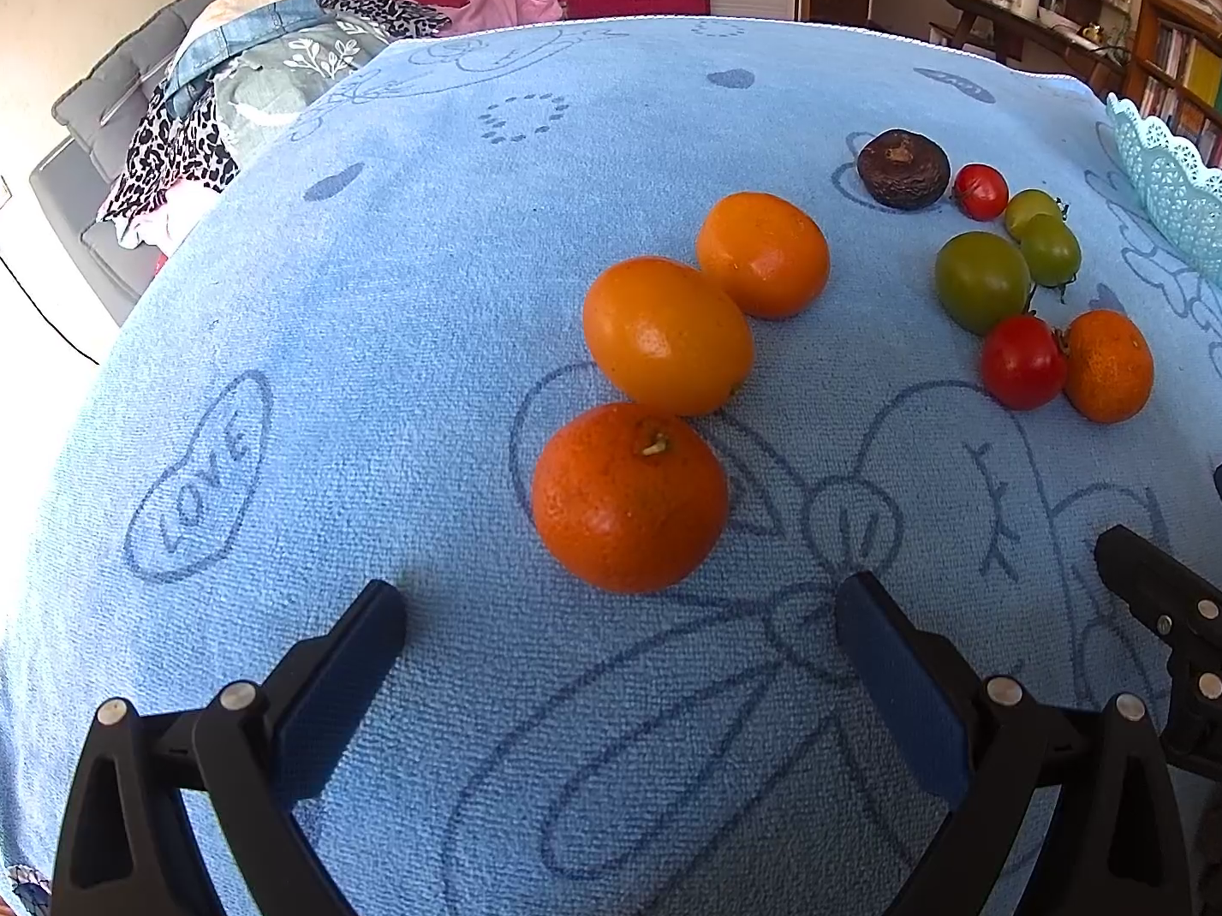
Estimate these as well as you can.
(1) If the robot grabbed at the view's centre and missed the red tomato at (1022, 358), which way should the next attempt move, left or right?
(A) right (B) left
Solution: (A) right
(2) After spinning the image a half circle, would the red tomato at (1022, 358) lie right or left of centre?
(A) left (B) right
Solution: (A) left
